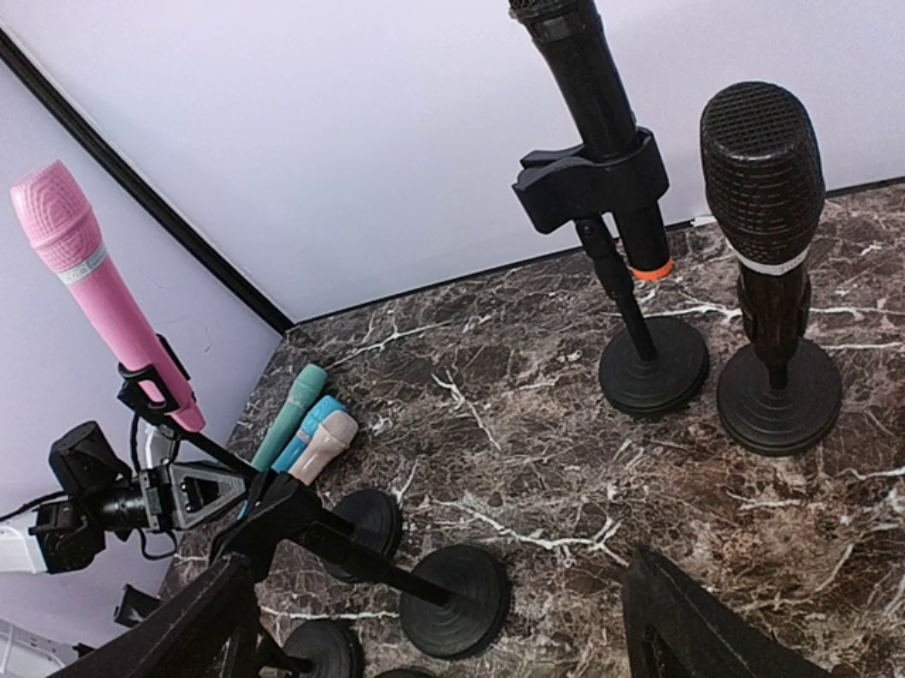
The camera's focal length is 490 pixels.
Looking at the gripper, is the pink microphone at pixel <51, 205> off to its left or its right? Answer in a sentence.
To center on the pink microphone at pixel <51, 205>, the arm must translate left.
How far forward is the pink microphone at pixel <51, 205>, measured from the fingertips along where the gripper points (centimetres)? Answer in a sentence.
Only counting the approach direction, the pink microphone at pixel <51, 205> is forward of the fingertip plane by 15.6 centimetres.
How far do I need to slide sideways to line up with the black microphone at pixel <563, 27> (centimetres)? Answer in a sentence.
The lateral move that lines the hand up with the black microphone at pixel <563, 27> is 6.3 centimetres right.
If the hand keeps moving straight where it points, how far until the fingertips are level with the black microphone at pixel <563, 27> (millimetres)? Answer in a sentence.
Projected onto the approach axis, the distance from the fingertips to the black microphone at pixel <563, 27> comes to 197 millimetres.
